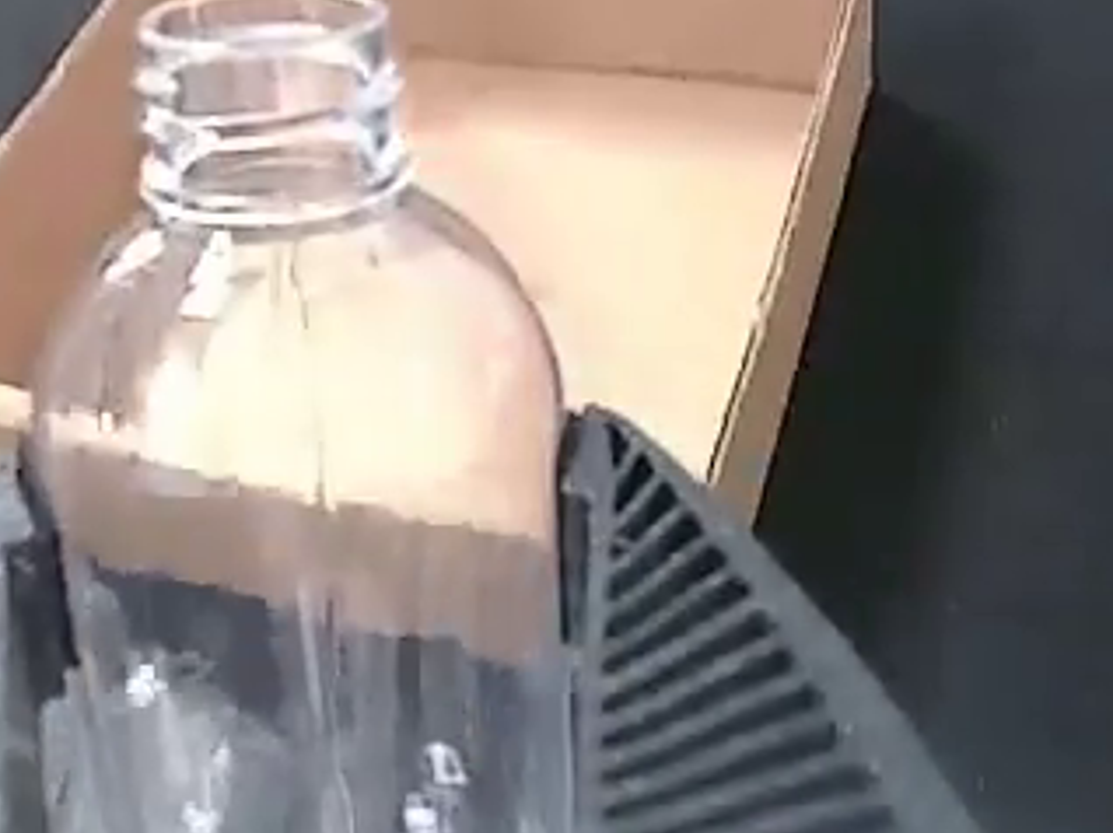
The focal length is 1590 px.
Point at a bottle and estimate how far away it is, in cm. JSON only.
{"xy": [292, 435], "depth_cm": 11.0}
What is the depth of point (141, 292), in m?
0.115
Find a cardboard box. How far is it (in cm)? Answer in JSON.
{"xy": [635, 50], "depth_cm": 34.7}
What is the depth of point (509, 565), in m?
0.115
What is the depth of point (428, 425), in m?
0.112
